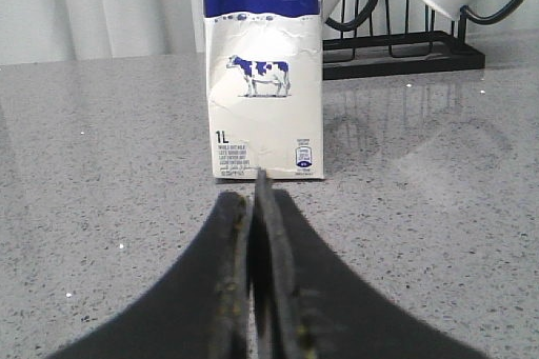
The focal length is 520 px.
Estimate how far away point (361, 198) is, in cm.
32.4
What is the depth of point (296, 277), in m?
0.076
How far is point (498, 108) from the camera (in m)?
0.448
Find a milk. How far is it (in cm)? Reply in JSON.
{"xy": [262, 36], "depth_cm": 31.4}
